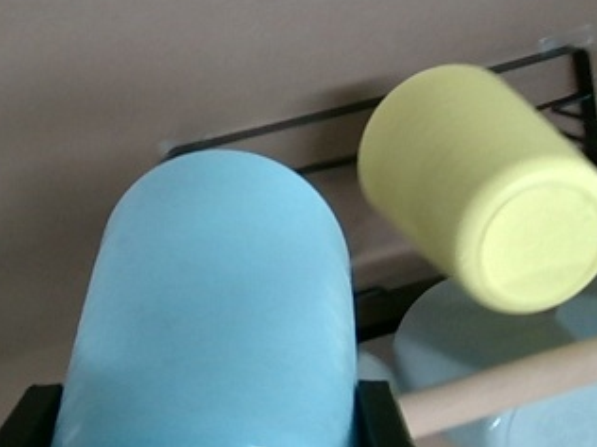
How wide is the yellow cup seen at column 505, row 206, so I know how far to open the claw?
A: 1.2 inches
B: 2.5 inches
B

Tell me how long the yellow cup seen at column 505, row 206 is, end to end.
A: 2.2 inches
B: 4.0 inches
B

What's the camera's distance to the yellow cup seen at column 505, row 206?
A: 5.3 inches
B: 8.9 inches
B

